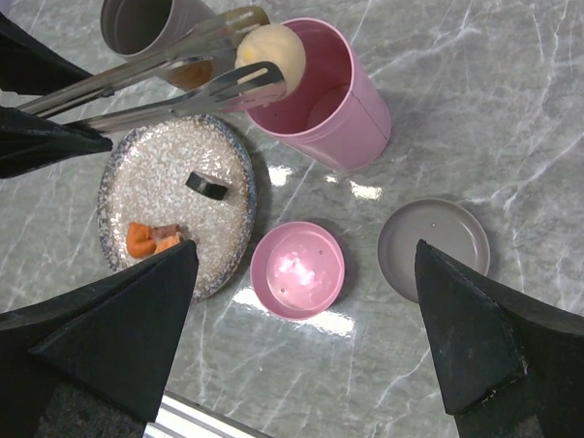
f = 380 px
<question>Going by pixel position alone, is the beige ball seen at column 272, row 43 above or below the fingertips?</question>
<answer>above</answer>
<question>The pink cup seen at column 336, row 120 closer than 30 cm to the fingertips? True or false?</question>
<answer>true</answer>
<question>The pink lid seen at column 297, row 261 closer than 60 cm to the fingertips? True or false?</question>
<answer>true</answer>
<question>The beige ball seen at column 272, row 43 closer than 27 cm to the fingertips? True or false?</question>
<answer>true</answer>
